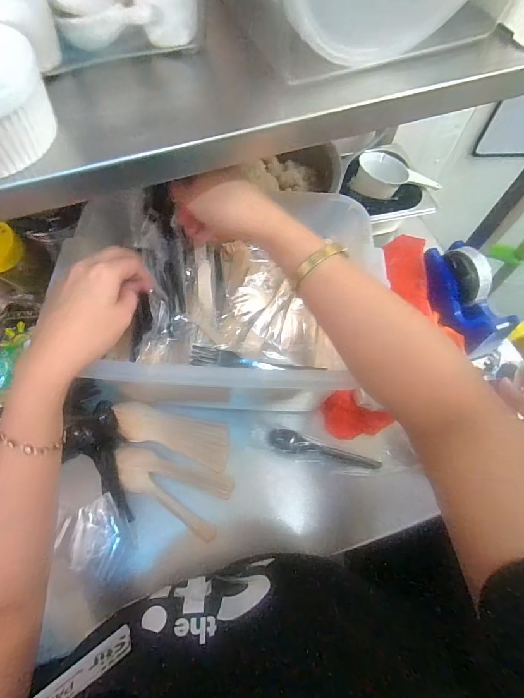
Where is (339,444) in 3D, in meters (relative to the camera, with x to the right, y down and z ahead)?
(0.104, 0.134, 0.511)

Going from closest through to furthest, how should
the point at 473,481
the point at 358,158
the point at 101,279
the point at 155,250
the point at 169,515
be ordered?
the point at 473,481 < the point at 101,279 < the point at 155,250 < the point at 169,515 < the point at 358,158

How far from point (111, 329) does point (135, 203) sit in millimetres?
139

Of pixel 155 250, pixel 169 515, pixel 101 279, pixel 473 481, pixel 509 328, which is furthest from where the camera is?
pixel 509 328

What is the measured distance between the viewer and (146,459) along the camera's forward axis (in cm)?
46.3

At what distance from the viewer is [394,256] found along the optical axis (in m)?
0.548

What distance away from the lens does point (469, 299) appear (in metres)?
0.520

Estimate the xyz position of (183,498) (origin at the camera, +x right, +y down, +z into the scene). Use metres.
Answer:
(-0.102, 0.191, 0.452)

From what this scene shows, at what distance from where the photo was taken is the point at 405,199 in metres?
0.620

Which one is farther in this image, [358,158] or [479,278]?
[358,158]

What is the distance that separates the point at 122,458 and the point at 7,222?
336mm

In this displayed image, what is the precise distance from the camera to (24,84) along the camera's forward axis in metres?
0.211

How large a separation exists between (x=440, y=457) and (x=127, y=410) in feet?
1.257

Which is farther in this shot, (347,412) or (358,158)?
(358,158)

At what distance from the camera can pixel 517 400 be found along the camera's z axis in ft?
1.273

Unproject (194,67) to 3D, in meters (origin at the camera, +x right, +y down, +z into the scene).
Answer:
(-0.059, -0.240, 0.315)

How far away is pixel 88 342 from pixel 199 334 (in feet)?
0.505

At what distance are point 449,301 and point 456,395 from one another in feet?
1.026

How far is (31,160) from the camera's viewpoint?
0.232 metres

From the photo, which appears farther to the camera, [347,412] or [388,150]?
[388,150]

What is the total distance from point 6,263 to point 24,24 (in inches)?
12.22

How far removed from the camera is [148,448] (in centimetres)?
47.1

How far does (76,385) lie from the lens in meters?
0.489
